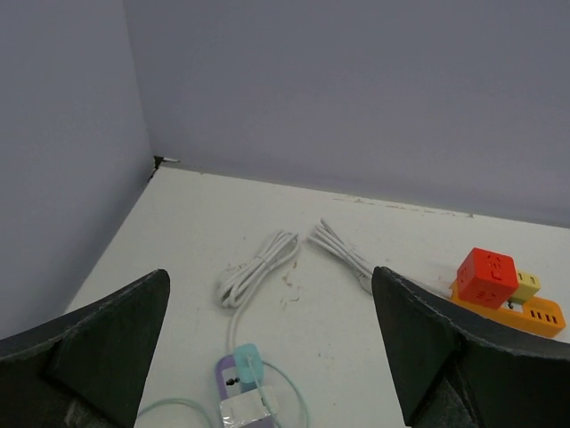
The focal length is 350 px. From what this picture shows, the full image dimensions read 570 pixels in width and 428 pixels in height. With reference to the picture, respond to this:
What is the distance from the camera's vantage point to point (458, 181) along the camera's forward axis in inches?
27.55

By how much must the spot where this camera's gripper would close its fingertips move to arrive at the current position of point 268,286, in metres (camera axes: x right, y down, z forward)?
(-0.026, 0.083, 0.391)

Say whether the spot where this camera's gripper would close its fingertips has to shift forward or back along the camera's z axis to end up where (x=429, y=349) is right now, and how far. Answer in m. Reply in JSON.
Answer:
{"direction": "back", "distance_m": 0.057}

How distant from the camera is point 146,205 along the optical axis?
25.19 inches

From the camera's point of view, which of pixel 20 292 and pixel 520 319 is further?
pixel 520 319

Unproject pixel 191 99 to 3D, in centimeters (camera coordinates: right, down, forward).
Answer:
(-18.6, -22.1, 65.2)

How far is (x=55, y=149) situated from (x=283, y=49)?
371mm

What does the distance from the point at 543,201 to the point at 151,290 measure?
2.682 ft

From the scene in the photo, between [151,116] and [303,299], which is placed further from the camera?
[151,116]

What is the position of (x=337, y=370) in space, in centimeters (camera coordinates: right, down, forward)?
(6.2, 20.3, 45.7)

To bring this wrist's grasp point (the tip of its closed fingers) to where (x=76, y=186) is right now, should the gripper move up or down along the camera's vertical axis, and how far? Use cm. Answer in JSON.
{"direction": "up", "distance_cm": 7.0}

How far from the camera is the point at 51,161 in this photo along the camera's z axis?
1.498ft

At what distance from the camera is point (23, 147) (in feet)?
1.338

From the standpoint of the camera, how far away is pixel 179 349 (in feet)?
1.499

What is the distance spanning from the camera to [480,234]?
2.192 ft

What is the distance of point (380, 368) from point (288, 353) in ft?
0.413

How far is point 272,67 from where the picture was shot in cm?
59.2

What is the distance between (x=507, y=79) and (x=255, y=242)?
0.493 metres

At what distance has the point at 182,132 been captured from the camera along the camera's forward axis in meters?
0.706

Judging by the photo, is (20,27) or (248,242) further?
(248,242)

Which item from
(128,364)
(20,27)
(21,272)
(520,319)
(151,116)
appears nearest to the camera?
(128,364)

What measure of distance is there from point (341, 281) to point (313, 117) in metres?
0.304

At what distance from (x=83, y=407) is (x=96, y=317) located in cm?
2.1

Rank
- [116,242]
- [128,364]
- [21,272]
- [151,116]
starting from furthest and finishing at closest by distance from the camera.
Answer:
[151,116] → [116,242] → [21,272] → [128,364]

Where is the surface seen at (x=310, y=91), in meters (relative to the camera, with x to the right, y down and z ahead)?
(0.035, -0.222, 0.613)

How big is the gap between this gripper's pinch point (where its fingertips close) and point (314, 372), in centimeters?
35.4

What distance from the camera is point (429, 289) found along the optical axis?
0.566m
